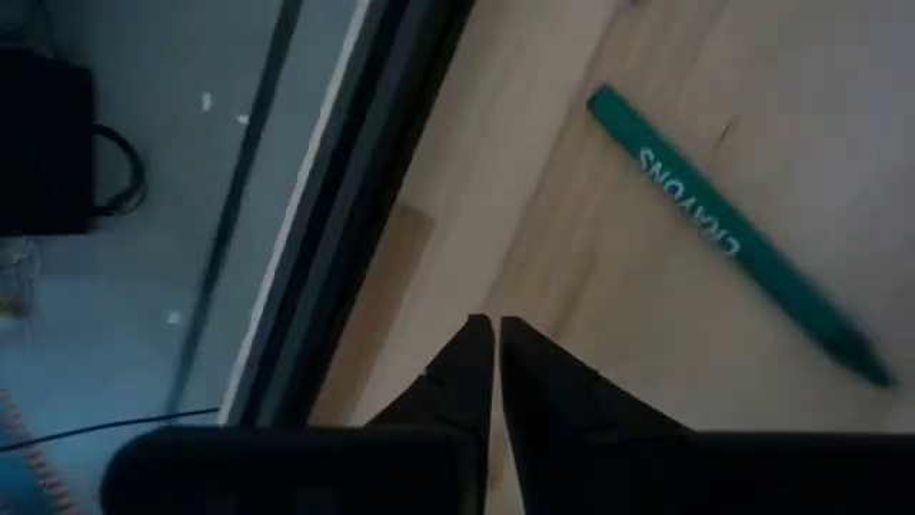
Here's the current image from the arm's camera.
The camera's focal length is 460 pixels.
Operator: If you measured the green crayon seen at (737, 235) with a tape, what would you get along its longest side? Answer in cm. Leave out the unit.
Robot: 9
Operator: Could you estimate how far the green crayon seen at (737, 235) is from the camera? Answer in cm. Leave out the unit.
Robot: 10
